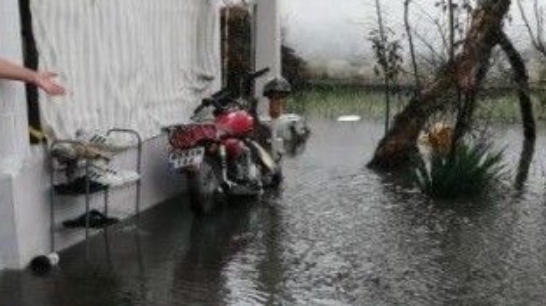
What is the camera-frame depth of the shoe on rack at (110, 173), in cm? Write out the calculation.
Opposite edges: (87, 168), (137, 180)
Real size across the view ≈ 34.9 cm
Size in the image = √((137 - 87)² + (180 - 168)²) = 51 px
Focal length ≈ 980 px
Depth = focal length × real size / size in the image = 980 × 34.9 / 51 = 670.6 cm
